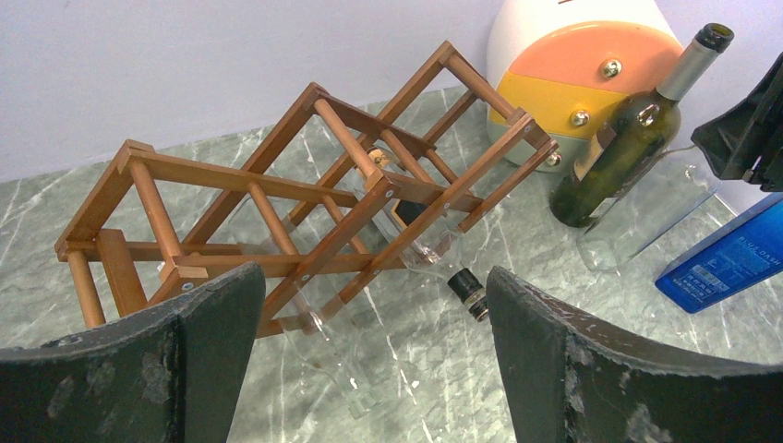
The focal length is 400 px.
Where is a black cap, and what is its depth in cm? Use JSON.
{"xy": [716, 36], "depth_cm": 36.3}
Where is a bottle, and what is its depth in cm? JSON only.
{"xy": [637, 131], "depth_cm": 44.1}
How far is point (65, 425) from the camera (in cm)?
6.0
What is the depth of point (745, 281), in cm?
45.2
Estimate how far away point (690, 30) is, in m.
0.670
